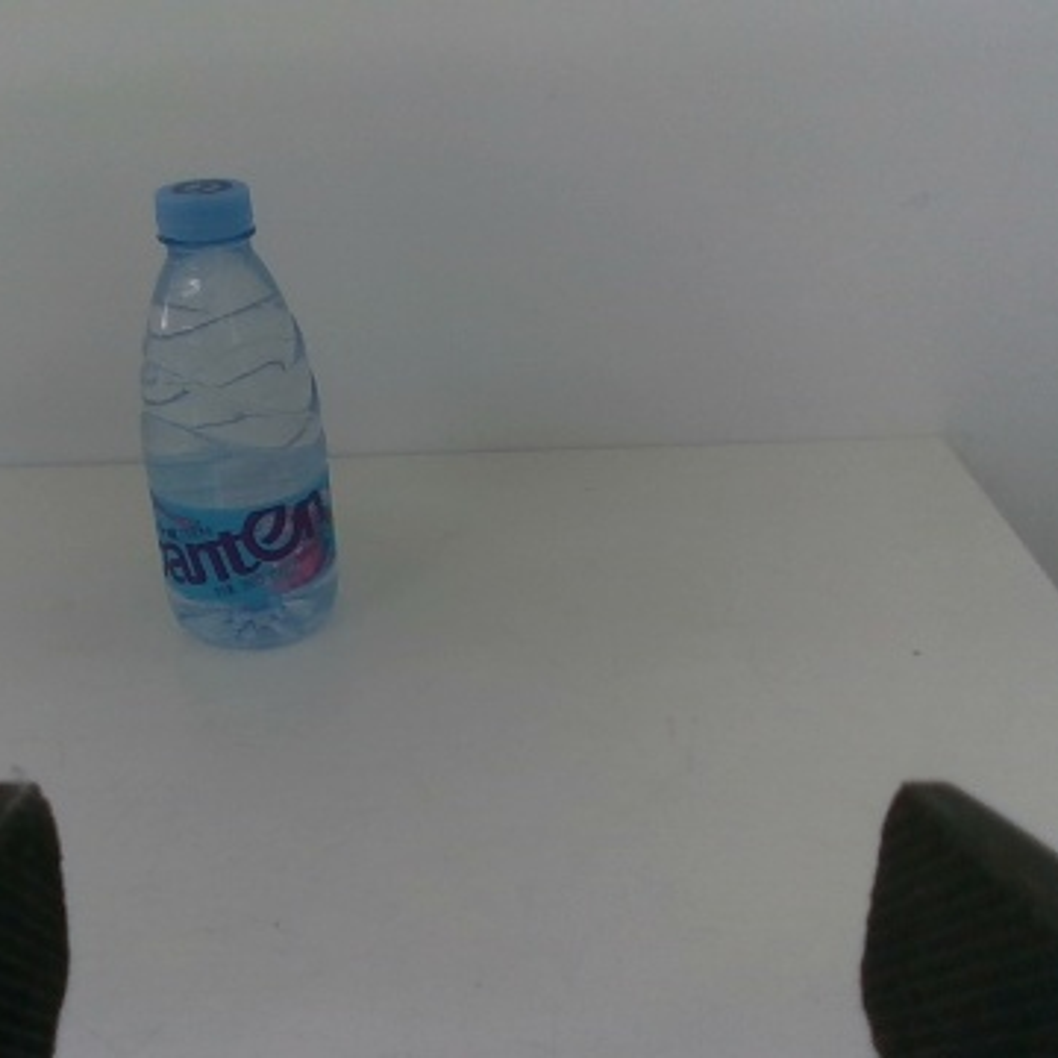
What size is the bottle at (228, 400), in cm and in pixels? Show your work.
Physical size ≈ 16.8 cm
Edges: (201, 182), (260, 648)
Size in the image = √((260 − 201)² + (648 − 182)²) = 470 px
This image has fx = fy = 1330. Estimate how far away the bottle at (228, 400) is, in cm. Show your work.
Depth = focal length × physical size ÷ size in the image = 1330 × 16.8 ÷ 470 = 47.5 cm
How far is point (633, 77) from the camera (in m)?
0.57
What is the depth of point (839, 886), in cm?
37.3
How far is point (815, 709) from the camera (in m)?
0.45
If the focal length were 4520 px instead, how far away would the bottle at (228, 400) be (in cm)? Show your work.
Depth = focal length × physical size ÷ size in the image = 4520 × 16.8 ÷ 470 = 161.6 cm
